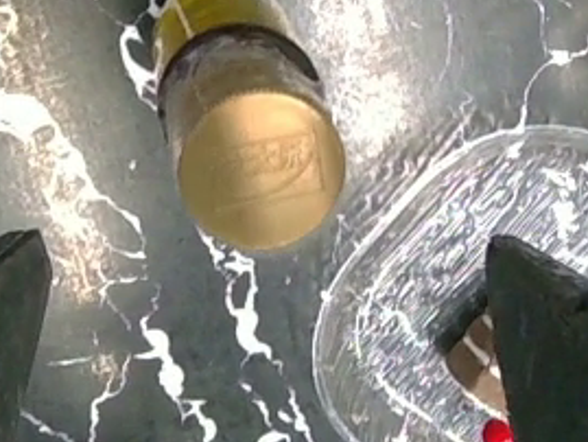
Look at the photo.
Euclidean distance the surface at 114,412 to the surface at 173,375: 27 mm
the surface at 512,324 depth value: 131 mm
range to the surface at 392,287: 322 mm
farther of the surface at 516,311 and the surface at 545,145: The surface at 545,145
